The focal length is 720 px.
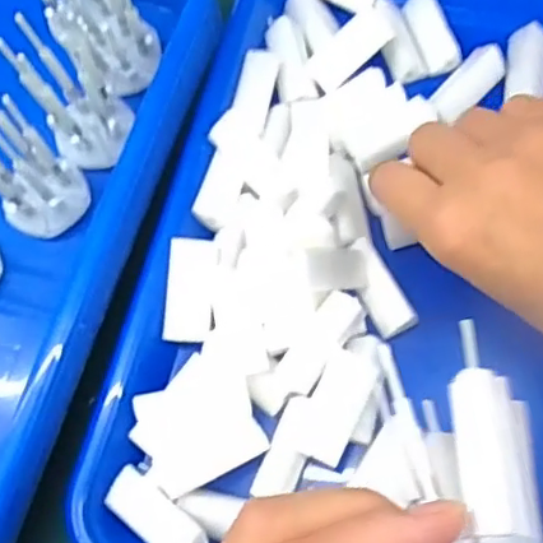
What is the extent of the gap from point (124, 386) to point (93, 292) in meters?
0.045

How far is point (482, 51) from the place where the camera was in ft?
1.176

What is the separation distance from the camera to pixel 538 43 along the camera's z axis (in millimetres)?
361

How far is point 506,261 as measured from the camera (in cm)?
24.4

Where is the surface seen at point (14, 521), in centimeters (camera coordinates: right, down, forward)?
(-10.2, 10.0, 29.5)

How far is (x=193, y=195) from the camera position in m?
0.342

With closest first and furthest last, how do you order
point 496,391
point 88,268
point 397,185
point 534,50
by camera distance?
point 496,391 < point 397,185 < point 88,268 < point 534,50

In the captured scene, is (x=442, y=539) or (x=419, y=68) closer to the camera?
(x=442, y=539)

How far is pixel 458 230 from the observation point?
25.1 centimetres

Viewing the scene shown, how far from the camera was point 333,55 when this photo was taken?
1.218 ft

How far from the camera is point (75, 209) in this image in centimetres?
34.3

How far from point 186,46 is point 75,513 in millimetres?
219

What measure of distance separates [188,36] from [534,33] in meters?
0.175

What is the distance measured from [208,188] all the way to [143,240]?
3.9 cm

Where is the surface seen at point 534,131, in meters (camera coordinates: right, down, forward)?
(0.094, -0.050, 0.251)

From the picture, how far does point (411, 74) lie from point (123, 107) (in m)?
0.146

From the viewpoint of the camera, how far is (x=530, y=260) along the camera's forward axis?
0.789ft

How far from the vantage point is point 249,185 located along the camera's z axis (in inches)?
13.62

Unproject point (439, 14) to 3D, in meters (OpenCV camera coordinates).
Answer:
(0.087, -0.134, 0.370)

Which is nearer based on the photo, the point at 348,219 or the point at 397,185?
the point at 397,185

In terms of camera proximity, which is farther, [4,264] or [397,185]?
[4,264]

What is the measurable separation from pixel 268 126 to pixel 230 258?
0.070 meters

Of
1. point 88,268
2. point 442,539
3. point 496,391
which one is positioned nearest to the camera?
point 442,539
